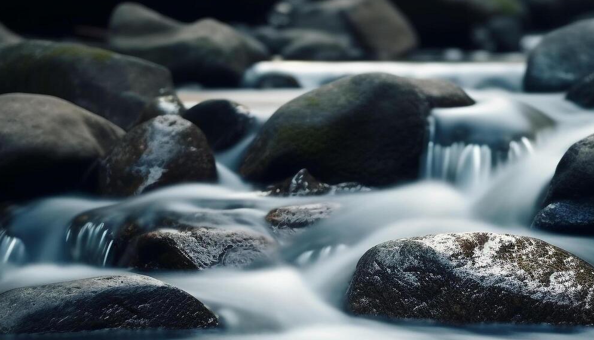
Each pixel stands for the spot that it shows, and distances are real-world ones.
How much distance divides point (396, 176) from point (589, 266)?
1.62m

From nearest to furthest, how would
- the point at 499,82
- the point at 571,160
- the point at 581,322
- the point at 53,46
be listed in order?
the point at 581,322, the point at 571,160, the point at 53,46, the point at 499,82

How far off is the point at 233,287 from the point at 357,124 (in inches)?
57.8

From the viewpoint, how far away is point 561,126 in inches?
213

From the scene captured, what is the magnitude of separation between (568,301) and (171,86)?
3.66 metres

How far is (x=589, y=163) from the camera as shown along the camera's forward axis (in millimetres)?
4097

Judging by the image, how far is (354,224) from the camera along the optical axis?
420 cm

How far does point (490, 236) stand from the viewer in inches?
135

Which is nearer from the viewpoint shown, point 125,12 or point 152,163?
point 152,163

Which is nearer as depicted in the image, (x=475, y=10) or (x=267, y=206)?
(x=267, y=206)

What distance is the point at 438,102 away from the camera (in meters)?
5.36

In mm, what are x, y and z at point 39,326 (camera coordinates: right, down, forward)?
(-873, 531, 3099)

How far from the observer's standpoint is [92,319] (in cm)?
311

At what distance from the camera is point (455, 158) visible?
4.98 metres

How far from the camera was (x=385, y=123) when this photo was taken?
4858 millimetres

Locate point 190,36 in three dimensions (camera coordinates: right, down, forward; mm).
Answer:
(-936, -1177, 7995)

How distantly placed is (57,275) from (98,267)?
19 centimetres

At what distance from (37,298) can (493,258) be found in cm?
164

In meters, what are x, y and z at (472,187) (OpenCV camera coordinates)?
(0.96, 0.09, 4.83)

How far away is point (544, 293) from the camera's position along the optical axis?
324 centimetres

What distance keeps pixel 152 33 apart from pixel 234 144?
326cm

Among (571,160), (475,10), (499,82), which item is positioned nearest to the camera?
(571,160)

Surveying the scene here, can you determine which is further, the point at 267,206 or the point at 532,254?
the point at 267,206
